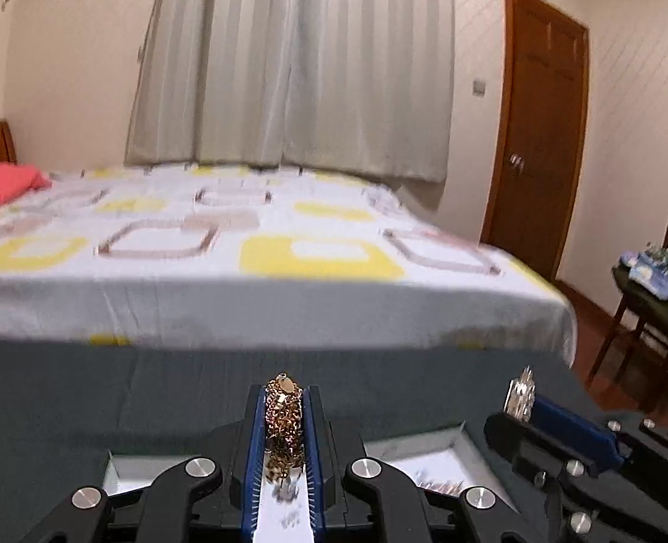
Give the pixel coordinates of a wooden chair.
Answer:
(655, 312)

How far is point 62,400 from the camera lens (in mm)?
315

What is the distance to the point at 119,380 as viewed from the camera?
383 millimetres

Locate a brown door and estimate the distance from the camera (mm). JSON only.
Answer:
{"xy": [539, 148], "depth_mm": 2061}

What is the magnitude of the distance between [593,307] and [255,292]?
257.2cm

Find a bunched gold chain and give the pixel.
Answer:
[283,429]

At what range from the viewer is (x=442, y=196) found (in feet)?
6.800

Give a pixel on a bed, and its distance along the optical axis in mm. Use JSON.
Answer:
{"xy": [177, 256], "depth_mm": 567}

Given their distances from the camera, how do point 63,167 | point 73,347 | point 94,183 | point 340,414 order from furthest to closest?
point 63,167, point 94,183, point 73,347, point 340,414

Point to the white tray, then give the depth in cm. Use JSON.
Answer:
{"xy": [435, 459], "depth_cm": 31.8}

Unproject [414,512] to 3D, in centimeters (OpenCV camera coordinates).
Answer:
(1.7, 4.6, 6.0)

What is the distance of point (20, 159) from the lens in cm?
147.7

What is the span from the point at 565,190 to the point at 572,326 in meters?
2.104

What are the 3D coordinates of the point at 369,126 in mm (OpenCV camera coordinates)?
(195, -731, 1762)

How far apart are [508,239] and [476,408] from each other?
6.933 feet

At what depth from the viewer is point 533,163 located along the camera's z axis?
2088mm

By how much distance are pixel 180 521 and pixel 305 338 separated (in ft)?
1.532

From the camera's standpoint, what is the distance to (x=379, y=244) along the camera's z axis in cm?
73.2

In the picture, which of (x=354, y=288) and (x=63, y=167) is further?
(x=63, y=167)

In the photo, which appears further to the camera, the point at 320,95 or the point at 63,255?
the point at 320,95

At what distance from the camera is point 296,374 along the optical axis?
0.448 metres

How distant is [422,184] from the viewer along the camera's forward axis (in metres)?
2.012
